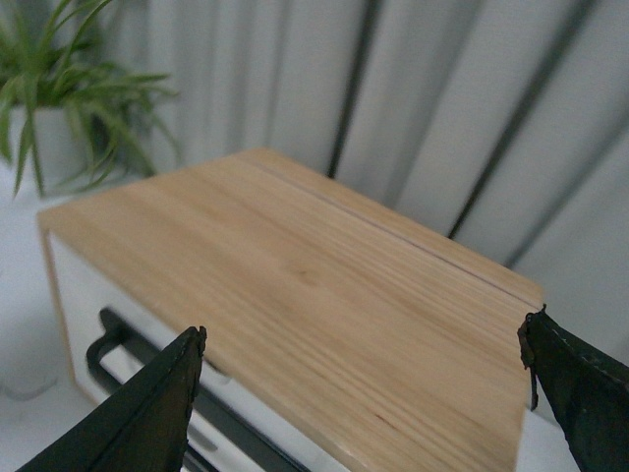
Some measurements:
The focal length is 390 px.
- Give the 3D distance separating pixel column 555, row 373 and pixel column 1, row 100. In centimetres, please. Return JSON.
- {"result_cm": 68.1}
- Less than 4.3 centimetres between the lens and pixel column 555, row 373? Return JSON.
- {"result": false}
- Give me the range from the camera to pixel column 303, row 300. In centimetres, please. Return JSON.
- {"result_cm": 27.3}
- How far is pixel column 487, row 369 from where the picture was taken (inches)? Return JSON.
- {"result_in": 10.2}
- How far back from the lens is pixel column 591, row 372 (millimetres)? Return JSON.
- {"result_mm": 77}
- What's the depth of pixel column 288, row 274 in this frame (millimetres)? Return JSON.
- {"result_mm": 292}
